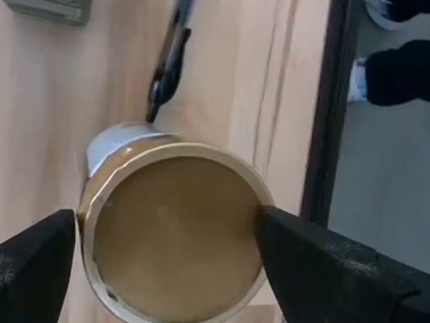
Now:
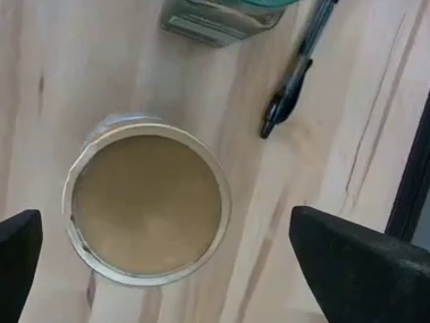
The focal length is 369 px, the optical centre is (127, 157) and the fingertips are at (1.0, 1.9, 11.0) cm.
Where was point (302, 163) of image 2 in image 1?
[201, 140]
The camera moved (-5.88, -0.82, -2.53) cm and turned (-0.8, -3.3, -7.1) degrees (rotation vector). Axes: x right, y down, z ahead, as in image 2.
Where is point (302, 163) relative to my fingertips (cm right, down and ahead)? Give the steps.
In image 1: (201, 140)
Lens distortion: small
Corrected for the turn = (201, 140) rotated by (0.8, 3.3, 7.1) degrees = (225, 145)
Parallax in x = 225 − 302 = -77 px
Pixels from centre = 225 − 127 = 98 px
Depth = (focal length × move right − pixels from centre × move ahead) / parallax = (369 × (-5.88) − 98 × (-2.53)) / (-77) = (-2169.72 − (-247.94)) / (-77) = -1921.78 / (-77) = 25.0 cm
Right of the camera = (x − centre x) × depth / focal length = (302 − 127) × 25.0 / 369 = 11.9 cm
Down from the camera = (y − centre y) × depth / focal length = (163 − 157) × 25.0 / 369 = 0.4 cm
Offset = (right, down, depth) − fingertips = (11.9, 0.4, 25.0) − (1.0, 1.9, 11.0) = (10.9, -1.5, 14.0) cm
Between the fingers? no
